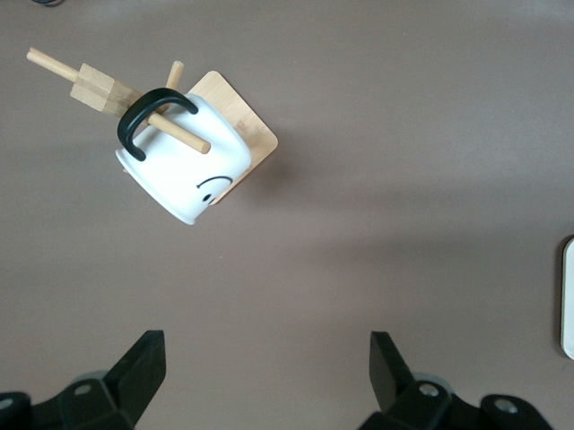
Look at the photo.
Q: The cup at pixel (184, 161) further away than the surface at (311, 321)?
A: no
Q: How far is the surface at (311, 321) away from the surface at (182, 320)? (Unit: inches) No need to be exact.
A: 9 in
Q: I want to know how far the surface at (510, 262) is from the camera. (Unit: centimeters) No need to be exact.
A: 58 cm
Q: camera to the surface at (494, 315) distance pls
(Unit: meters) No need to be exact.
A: 0.60 m
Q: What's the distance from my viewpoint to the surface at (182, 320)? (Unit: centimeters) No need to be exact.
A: 62 cm
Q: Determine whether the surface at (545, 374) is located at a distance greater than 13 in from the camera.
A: yes
